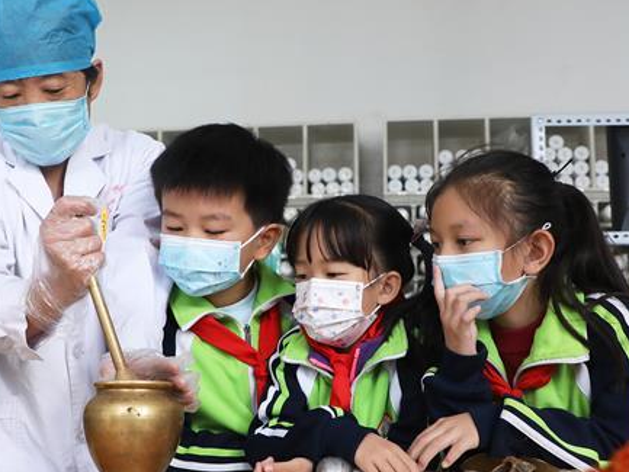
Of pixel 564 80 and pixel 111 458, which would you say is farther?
pixel 564 80

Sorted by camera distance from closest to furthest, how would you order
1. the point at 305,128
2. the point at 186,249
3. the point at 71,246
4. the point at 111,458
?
the point at 111,458, the point at 71,246, the point at 186,249, the point at 305,128

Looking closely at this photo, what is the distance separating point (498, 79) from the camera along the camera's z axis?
4.83 metres

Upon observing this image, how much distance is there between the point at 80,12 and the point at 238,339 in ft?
2.39

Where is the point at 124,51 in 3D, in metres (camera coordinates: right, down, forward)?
(-1.00, -0.96, 5.05)

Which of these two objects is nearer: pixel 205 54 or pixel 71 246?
pixel 71 246

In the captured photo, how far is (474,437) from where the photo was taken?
5.45 feet

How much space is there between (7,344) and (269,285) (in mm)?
551

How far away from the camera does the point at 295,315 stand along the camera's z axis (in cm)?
188

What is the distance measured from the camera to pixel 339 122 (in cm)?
457

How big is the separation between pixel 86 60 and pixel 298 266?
0.61 m

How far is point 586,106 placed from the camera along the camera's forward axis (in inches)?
188

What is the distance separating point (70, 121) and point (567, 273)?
106cm

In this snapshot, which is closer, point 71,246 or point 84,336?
point 71,246

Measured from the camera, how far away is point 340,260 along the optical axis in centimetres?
191

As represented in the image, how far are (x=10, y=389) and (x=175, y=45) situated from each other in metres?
3.38

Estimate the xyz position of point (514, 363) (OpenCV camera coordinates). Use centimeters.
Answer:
(40, 25, 192)

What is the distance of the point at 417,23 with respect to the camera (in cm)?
490

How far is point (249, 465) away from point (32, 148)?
2.59 feet

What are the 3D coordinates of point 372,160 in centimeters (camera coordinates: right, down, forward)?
(28, -37, 480)

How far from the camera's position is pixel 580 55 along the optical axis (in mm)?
4834

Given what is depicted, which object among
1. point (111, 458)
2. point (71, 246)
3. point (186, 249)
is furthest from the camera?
point (186, 249)

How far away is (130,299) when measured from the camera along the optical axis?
1.89 m
